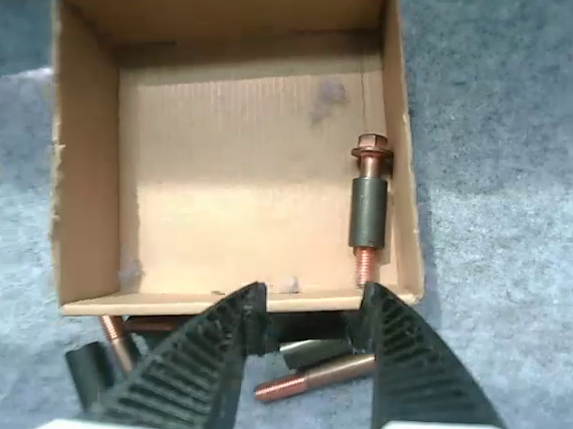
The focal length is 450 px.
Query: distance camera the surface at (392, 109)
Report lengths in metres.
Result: 0.214 metres
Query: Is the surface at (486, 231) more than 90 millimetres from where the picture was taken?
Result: yes
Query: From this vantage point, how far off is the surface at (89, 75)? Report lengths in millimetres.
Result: 231 millimetres
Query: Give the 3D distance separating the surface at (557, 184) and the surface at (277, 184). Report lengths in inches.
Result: 5.5 inches
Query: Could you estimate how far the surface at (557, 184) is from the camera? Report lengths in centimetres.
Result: 22.0 centimetres
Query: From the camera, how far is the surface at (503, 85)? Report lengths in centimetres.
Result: 22.9 centimetres
